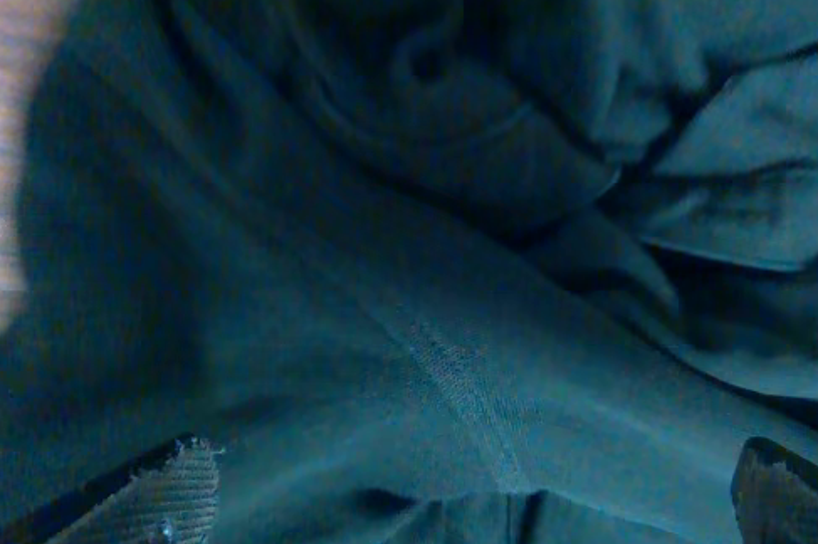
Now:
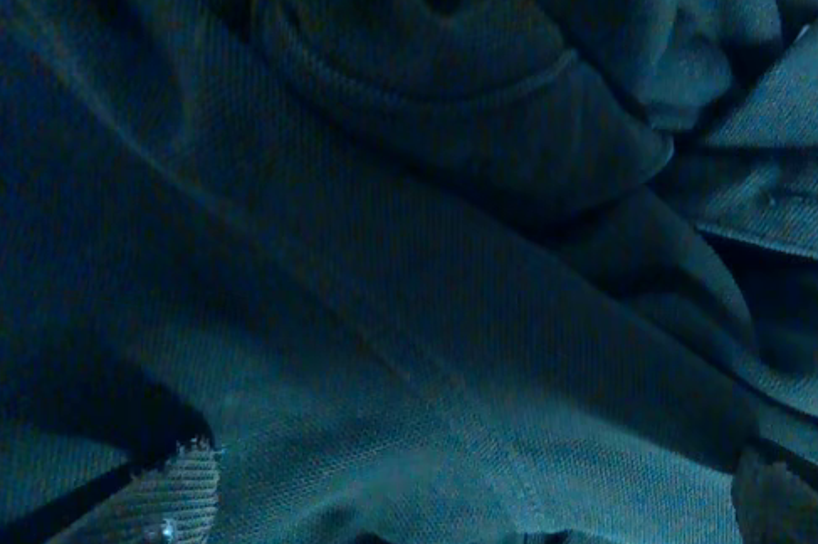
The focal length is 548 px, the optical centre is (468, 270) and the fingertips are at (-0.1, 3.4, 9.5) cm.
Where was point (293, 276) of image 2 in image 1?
[321, 270]
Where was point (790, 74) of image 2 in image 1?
[714, 118]
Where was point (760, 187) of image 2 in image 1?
[691, 207]
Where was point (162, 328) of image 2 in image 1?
[217, 316]
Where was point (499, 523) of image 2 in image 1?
[484, 481]
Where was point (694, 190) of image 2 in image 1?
[639, 210]
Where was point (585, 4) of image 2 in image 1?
[545, 66]
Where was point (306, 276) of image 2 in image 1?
[331, 270]
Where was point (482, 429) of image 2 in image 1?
[470, 395]
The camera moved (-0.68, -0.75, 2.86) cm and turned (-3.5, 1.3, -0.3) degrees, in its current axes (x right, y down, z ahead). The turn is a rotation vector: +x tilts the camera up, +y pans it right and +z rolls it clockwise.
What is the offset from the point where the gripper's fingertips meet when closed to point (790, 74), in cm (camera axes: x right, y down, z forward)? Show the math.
Match in image 1: (714, 118)
Lens distortion: small
Corrected for the turn = (714, 118) rotated by (3.5, -1.3, 0.3) degrees = (705, 84)
Disparity in x = 705 − 790 = -85 px
Pixels from centre = 705 − 468 = 237 px
Depth = (focal length × move right − pixels from centre × move ahead) ÷ disparity = (548 × (-0.68) − 237 × 2.86) ÷ (-85) = (-372.64 − 677.82) ÷ (-85) = -1050.46 ÷ (-85) = 12.4 cm
Right of the camera = (x − centre x) × depth ÷ focal length = (790 − 468) × 12.4 ÷ 548 = 7.3 cm
Down from the camera = (y − centre y) × depth ÷ focal length = (74 − 270) × 12.4 ÷ 548 = -4.4 cm
Offset = (right, down, depth) − fingertips = (7.3, -4.4, 12.4) − (-0.1, 3.4, 9.5) = (7.4, -7.8, 2.9) cm
If I closed now, would that point be between the fingertips? no
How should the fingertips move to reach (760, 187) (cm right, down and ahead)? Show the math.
Match in image 1: (691, 207)
Lens distortion: small
Corrected for the turn = (691, 207) rotated by (3.5, -1.3, 0.3) degrees = (679, 175)
Disparity in x = 679 − 760 = -81 px
Pixels from centre = 679 − 468 = 211 px
Depth = (focal length × move right − pixels from centre × move ahead) ÷ disparity = (548 × (-0.68) − 211 × 2.86) ÷ (-81) = (-372.64 − 603.46) ÷ (-81) = -976.1 ÷ (-81) = 12.1 cm
Right of the camera = (x − centre x) × depth ÷ focal length = (760 − 468) × 12.1 ÷ 548 = 6.4 cm
Down from the camera = (y − centre y) × depth ÷ focal length = (187 − 270) × 12.1 ÷ 548 = -1.8 cm
Offset = (right, down, depth) − fingertips = (6.4, -1.8, 12.1) − (-0.1, 3.4, 9.5) = (6.5, -5.2, 2.6) cm
If I closed now, would that point be between the fingertips? no
